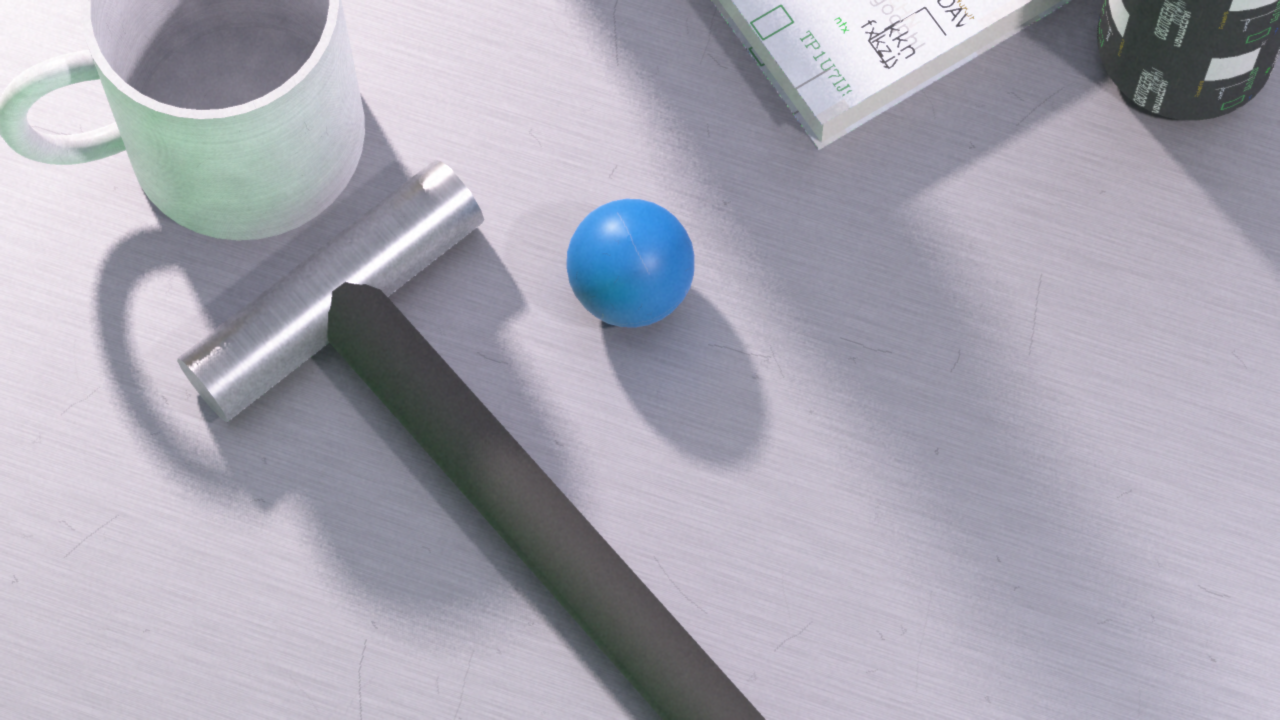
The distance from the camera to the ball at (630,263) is 108 cm.
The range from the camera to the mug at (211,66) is 114 cm.
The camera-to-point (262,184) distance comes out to 109 cm.
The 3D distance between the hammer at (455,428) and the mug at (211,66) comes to 17 cm.
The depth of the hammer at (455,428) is 107 cm.
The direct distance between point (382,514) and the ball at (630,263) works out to 12 cm.
